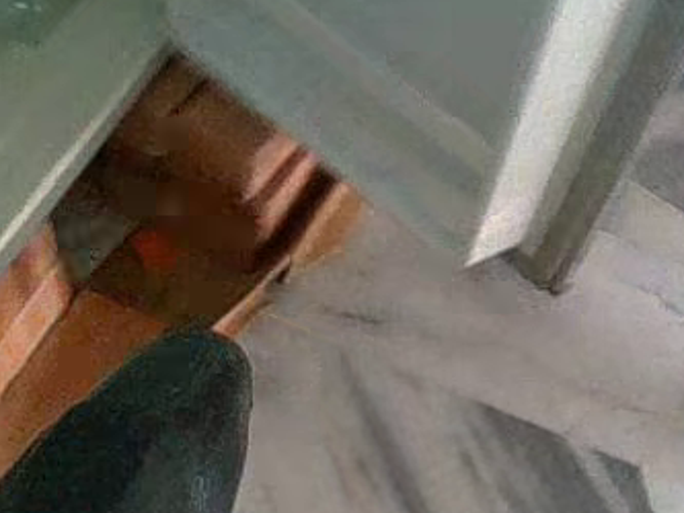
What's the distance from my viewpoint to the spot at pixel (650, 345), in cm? 98.6
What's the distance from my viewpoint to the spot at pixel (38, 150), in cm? 72.3
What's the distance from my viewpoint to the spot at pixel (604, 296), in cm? 102.4
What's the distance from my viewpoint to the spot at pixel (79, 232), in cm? 98.9
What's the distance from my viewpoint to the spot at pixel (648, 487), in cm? 87.2
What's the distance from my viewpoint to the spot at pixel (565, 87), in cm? 53.9
